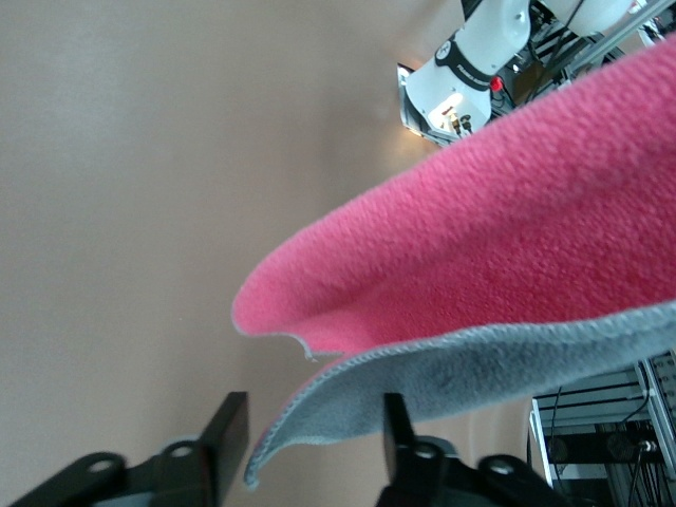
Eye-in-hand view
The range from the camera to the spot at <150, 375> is 0.431m.
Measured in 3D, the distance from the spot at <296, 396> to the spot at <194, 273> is 0.380m.
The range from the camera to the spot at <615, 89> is 0.107m.
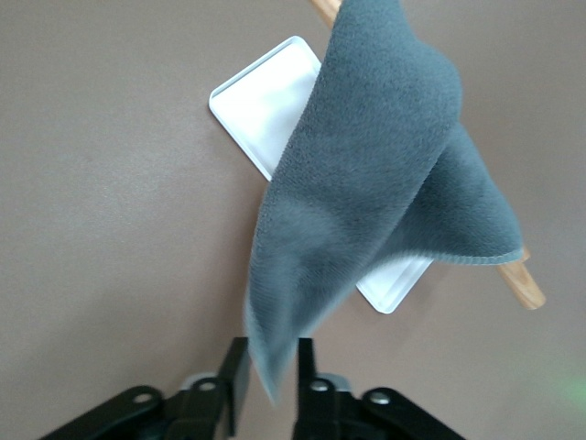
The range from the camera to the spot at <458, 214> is 0.188m.
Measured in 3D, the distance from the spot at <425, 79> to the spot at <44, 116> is 0.237m.
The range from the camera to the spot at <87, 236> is 0.238m.
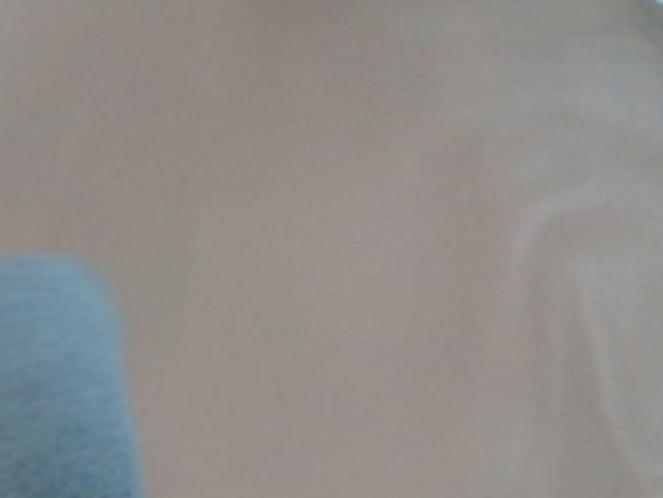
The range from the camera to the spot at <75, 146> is 0.559m.
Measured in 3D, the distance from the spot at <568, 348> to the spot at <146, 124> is 0.365m.
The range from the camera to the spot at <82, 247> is 0.537m.
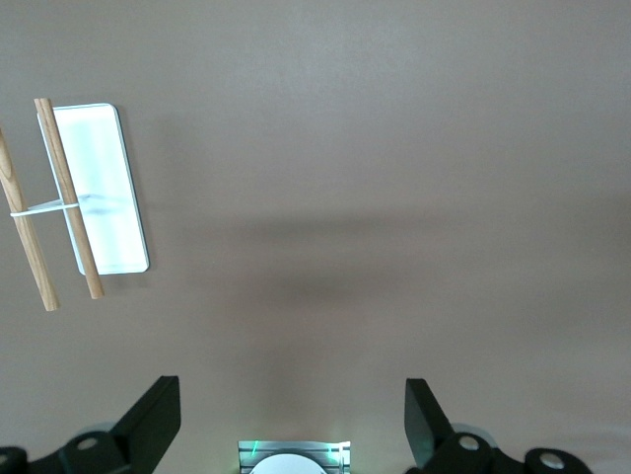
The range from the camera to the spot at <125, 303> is 0.606m.
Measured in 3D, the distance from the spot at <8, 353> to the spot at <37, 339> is 0.063m.
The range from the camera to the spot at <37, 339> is 0.632m.
